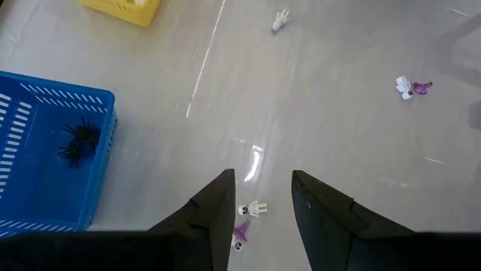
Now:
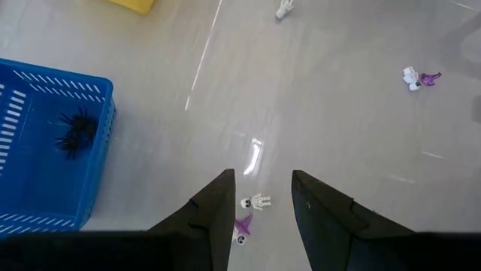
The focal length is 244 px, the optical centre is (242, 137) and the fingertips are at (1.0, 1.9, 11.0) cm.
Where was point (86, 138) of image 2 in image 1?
[88, 147]
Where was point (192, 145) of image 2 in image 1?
[192, 153]
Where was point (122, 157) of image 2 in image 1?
[123, 166]
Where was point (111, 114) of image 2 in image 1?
[112, 124]
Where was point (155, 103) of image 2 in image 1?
[156, 112]
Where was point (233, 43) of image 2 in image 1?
[231, 53]
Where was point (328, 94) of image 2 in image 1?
[325, 101]
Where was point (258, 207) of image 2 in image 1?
[255, 214]
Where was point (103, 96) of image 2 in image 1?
[105, 107]
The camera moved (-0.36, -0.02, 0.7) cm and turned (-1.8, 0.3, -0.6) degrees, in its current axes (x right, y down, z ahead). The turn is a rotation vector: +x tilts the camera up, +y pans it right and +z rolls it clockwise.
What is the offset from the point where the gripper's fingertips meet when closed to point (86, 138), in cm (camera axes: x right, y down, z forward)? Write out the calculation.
Same point in image 1: (88, 147)
Lens distortion: small
Without the rotation = (88, 147) rotated by (1.8, -0.3, 0.6) degrees = (86, 138)
Parallax in x = 86 - 86 = 0 px, too small to triangulate
Estimated depth ≈ 26.3 cm
Right of the camera ≈ -17.1 cm
Down from the camera ≈ 0.1 cm
Offset = (right, down, depth) - fingertips = (-17.1, 0.1, 26.3) - (1.0, 1.9, 11.0) = (-18.1, -1.8, 15.3) cm
Between the fingers? no
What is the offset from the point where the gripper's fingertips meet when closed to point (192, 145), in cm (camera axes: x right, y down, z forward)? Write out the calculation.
Same point in image 1: (192, 153)
Lens distortion: small
Without the rotation = (192, 153) rotated by (1.8, -0.3, 0.6) degrees = (191, 145)
Parallax in x = 191 - 192 = -1 px, too small to triangulate
Estimated depth ≈ 28.8 cm
Right of the camera = (x - centre x) · depth / focal length = (192 - 242) · 28.8 / 244 = -5.9 cm
Down from the camera = (y - centre y) · depth / focal length = (145 - 137) · 28.8 / 244 = 0.9 cm
Offset = (right, down, depth) - fingertips = (-5.9, 0.9, 28.8) - (1.0, 1.9, 11.0) = (-6.9, -1.0, 17.8) cm
Between the fingers? no
